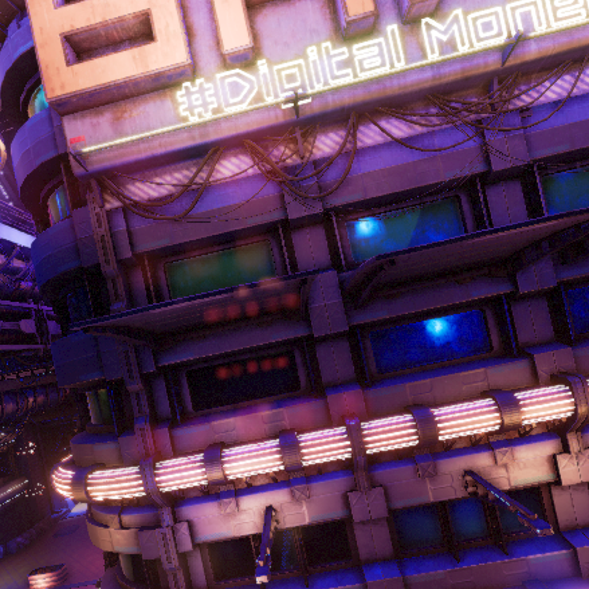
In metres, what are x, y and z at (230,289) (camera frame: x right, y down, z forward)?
(-1.01, -0.05, 6.52)

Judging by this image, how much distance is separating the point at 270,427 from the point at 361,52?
8983 millimetres

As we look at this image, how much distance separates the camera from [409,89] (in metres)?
10.6

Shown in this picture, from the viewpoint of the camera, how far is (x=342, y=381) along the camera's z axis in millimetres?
11184

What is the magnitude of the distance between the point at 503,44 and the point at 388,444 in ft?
29.0

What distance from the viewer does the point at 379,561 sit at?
10680 mm

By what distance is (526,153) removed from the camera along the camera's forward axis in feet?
37.2

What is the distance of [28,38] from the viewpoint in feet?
38.3

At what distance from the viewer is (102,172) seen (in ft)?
34.1

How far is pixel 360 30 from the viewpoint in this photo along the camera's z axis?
10.3 metres

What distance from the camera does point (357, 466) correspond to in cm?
999

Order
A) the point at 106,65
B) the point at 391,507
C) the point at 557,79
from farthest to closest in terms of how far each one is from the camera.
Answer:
1. the point at 557,79
2. the point at 391,507
3. the point at 106,65

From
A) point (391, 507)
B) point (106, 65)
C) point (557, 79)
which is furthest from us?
point (557, 79)

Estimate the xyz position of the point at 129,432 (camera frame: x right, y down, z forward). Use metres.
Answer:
(-4.31, 3.62, 10.45)

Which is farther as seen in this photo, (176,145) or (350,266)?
(350,266)

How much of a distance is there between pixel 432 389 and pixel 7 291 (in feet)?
66.7

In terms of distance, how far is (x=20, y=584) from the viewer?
23810 mm

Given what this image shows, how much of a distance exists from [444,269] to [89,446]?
1018 centimetres

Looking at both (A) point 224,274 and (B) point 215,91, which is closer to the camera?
(B) point 215,91

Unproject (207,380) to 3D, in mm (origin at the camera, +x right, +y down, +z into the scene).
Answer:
(-2428, 2395, 11401)

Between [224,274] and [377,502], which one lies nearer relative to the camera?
[377,502]

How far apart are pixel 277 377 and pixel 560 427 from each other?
22.7 feet

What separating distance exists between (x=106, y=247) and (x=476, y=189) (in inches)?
372
